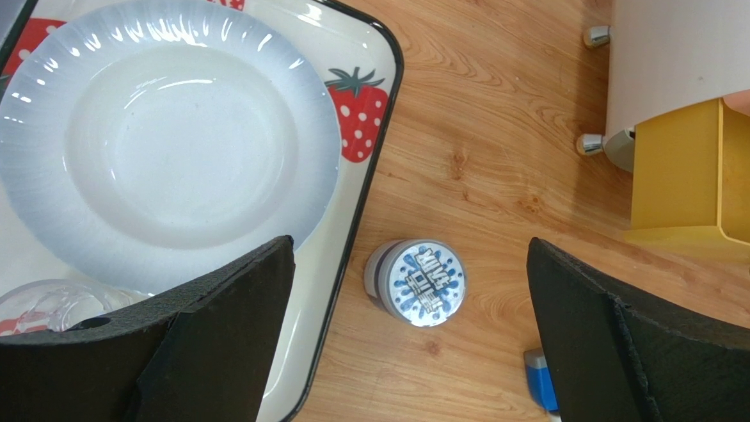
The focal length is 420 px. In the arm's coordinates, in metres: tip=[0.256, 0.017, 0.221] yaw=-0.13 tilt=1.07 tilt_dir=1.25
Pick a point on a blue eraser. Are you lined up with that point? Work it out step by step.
Blue eraser: at (538, 378)
Spot straight below the gripper: (328, 255)
Error right in the image ~ 0.195 m
Error up in the image ~ -0.108 m
Image right, in the arm's axes = (cos(yaw), sin(yaw)) = (cos(-0.13), sin(-0.13)) = (0.992, -0.130)
Image up, in the arm's axes = (-sin(yaw), cos(yaw)) = (0.130, 0.992)
Move = error right * image right + error up * image up = 0.195 * (0.992, -0.130) + (-0.108) * (0.130, 0.992) = (0.179, -0.132) m
New position = tip + move = (0.256, 0.017) + (0.179, -0.132) = (0.435, -0.115) m
Length of the move = sqrt(0.179**2 + (-0.132)**2) = 0.222 m
Lined up (within 0.02 m)? 0.222 >= 0.02, so no
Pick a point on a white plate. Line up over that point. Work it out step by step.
White plate: at (168, 137)
Spot straight below the gripper: (328, 255)
Error right in the image ~ -0.124 m
Error up in the image ~ 0.084 m
Image right, in the arm's axes = (cos(yaw), sin(yaw)) = (cos(-0.13), sin(-0.13)) = (0.992, -0.130)
Image up, in the arm's axes = (-sin(yaw), cos(yaw)) = (0.130, 0.992)
Move = error right * image right + error up * image up = -0.124 * (0.992, -0.130) + 0.084 * (0.130, 0.992) = (-0.112, 0.099) m
New position = tip + move = (0.256, 0.017) + (-0.112, 0.099) = (0.144, 0.116) m
Length of the move = sqrt((-0.112)**2 + 0.099**2) = 0.149 m
Lined up before the move (within 0.02 m)? 0.149 >= 0.02, so no
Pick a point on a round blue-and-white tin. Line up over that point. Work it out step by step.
Round blue-and-white tin: at (413, 273)
Spot straight below the gripper: (328, 255)
Error right in the image ~ 0.053 m
Error up in the image ~ -0.012 m
Image right, in the arm's axes = (cos(yaw), sin(yaw)) = (cos(-0.13), sin(-0.13)) = (0.992, -0.130)
Image up, in the arm's axes = (-sin(yaw), cos(yaw)) = (0.130, 0.992)
Move = error right * image right + error up * image up = 0.053 * (0.992, -0.130) + (-0.012) * (0.130, 0.992) = (0.051, -0.019) m
New position = tip + move = (0.256, 0.017) + (0.051, -0.019) = (0.307, -0.002) m
Length of the move = sqrt(0.051**2 + (-0.019)**2) = 0.054 m
Lined up before the move (within 0.02 m)? 0.054 >= 0.02, so no
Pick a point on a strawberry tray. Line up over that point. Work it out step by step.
Strawberry tray: at (347, 45)
Spot straight below the gripper: (328, 255)
Error right in the image ~ 0.008 m
Error up in the image ~ 0.187 m
Image right, in the arm's axes = (cos(yaw), sin(yaw)) = (cos(-0.13), sin(-0.13)) = (0.992, -0.130)
Image up, in the arm's axes = (-sin(yaw), cos(yaw)) = (0.130, 0.992)
Move = error right * image right + error up * image up = 0.008 * (0.992, -0.130) + 0.187 * (0.130, 0.992) = (0.032, 0.184) m
New position = tip + move = (0.256, 0.017) + (0.032, 0.184) = (0.288, 0.201) m
Length of the move = sqrt(0.032**2 + 0.184**2) = 0.187 m
Lined up before the move (within 0.02 m)? 0.187 >= 0.02, so no
